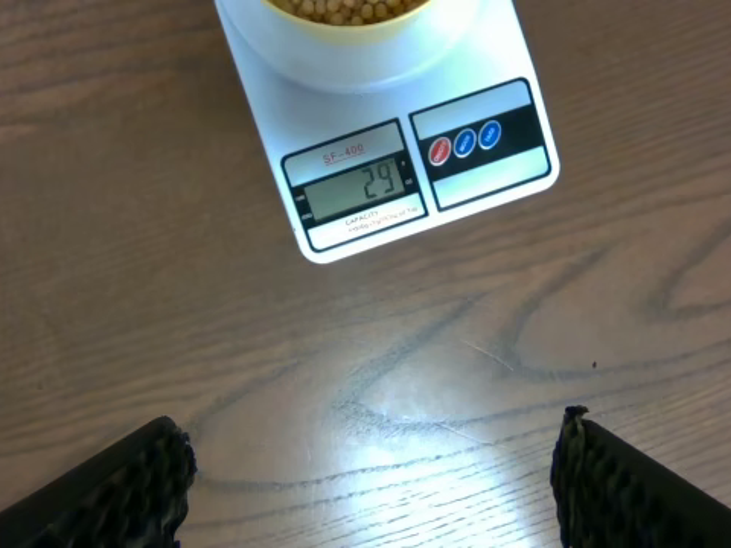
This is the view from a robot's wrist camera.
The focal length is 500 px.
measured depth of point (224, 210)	11.4 in.
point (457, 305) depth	11.4 in.
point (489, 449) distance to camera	11.5 in.
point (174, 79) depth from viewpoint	11.3 in.
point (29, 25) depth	11.3 in.
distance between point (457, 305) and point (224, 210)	5.8 in.
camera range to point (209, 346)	11.5 in.
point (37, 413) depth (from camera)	11.6 in.
